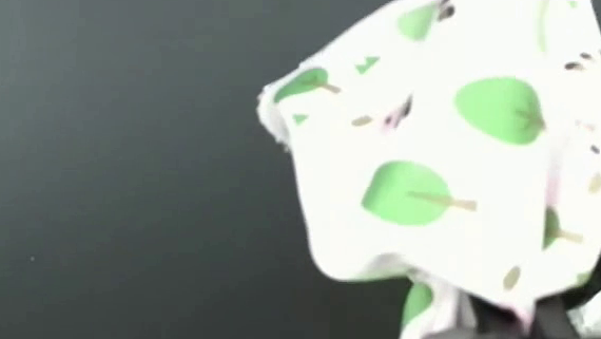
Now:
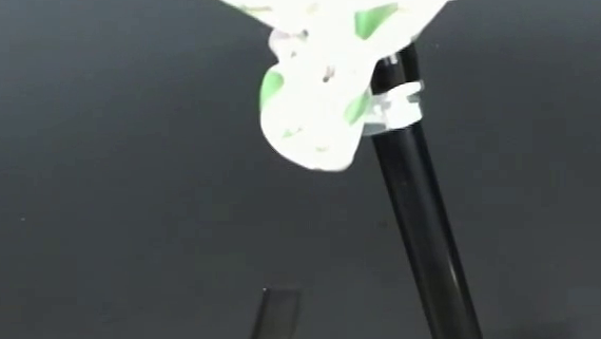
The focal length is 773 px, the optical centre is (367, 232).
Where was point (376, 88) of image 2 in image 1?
[568, 305]
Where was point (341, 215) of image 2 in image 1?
out of view
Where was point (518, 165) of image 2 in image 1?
out of view
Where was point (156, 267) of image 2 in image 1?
out of view
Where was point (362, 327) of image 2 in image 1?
out of view
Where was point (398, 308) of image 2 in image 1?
out of view
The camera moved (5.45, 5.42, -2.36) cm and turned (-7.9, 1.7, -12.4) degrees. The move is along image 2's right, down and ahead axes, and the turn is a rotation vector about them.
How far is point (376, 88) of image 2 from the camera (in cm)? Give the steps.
Same point in image 1: (568, 305)
Lens distortion: small
Corrected for the turn = (568, 305) rotated by (7.9, -1.7, 12.4) degrees = (534, 237)
Disparity in x = 534 - 376 = 158 px
Pixels from centre = 534 - 367 = 167 px
Depth = (focal length × move right - pixels from centre × move ahead) / disparity = (773 × 5.45 - 167 × (-2.36)) / 158 = (4212.85 - (-394.12)) / 158 = 4606.97 / 158 = 29.2 cm
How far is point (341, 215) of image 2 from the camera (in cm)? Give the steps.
Same point in image 1: out of view, so can't triangulate
Depth by eye ≈ 52.6 cm
